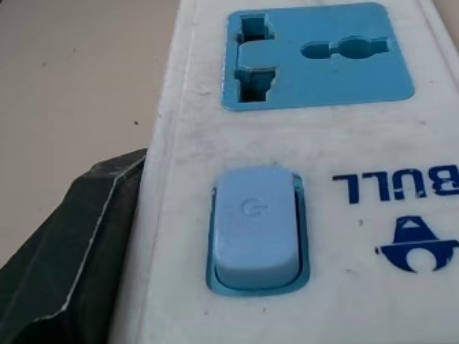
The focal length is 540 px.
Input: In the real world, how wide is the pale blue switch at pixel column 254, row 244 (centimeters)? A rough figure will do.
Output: My estimate is 1cm.
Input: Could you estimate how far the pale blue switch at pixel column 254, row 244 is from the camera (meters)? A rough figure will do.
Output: It's about 0.07m away.
